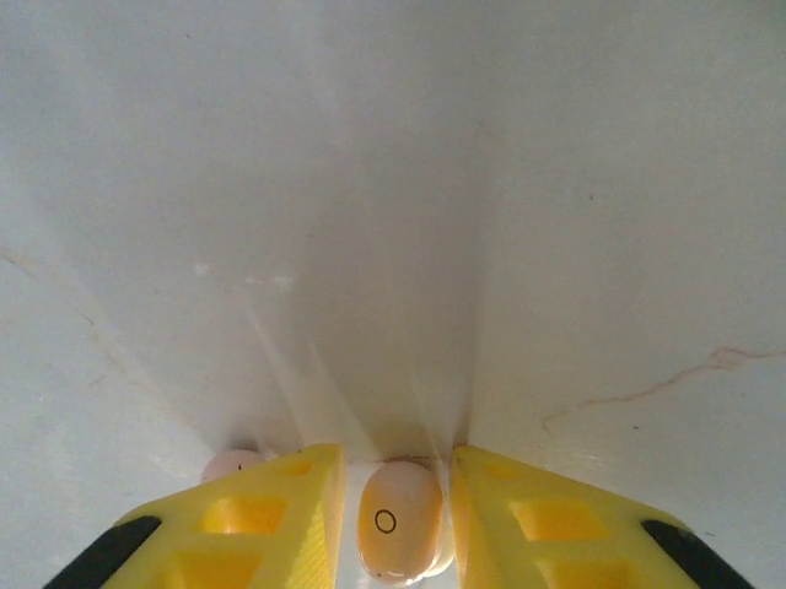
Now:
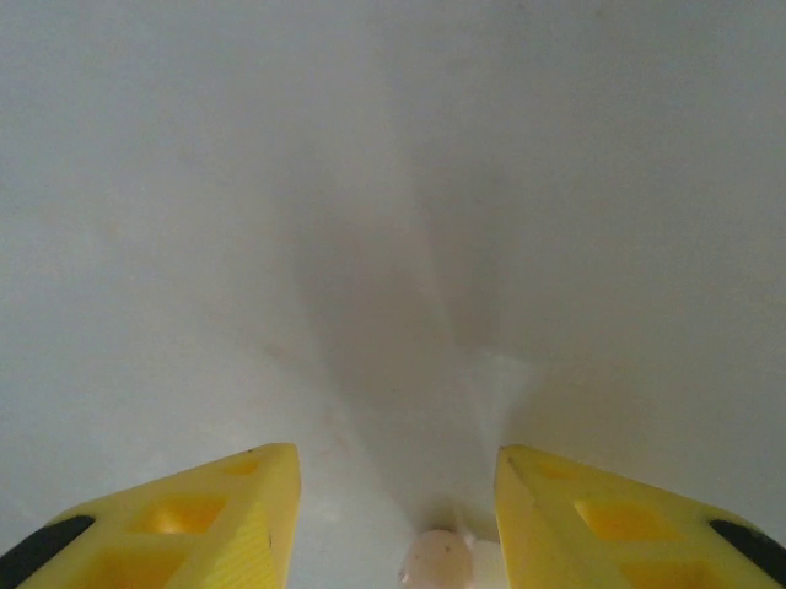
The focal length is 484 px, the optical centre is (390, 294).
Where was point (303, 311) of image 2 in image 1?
[29, 200]
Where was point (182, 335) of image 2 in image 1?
out of view
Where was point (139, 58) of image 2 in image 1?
out of view
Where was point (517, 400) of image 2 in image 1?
[281, 289]
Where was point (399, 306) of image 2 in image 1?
[133, 183]
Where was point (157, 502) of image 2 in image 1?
on the gripper
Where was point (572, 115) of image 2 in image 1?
out of view
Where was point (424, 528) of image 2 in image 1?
[222, 452]
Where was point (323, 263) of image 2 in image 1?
[34, 133]
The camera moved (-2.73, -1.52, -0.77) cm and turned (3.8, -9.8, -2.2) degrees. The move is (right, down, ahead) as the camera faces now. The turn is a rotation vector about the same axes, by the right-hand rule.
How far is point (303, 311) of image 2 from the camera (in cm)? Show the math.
Same point in image 1: (29, 200)
Lens distortion: small
Without the rotation = (29, 200) rotated by (-3.8, 9.8, 2.2) degrees = (150, 230)
Shift in x = 150 - 303 = -153 px
Pixels from centre = 150 - 390 = -240 px
Depth = (focal length * move right - pixels from centre * move ahead) / shift = (484 * (-2.73) - (-240) * (-0.77)) / (-153) = (-1321.32 - 184.8) / (-153) = -1506.12 / (-153) = 9.8 cm
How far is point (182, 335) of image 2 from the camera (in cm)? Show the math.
Same point in image 1: out of view, so can't triangulate
Depth by eye ~ 11.1 cm
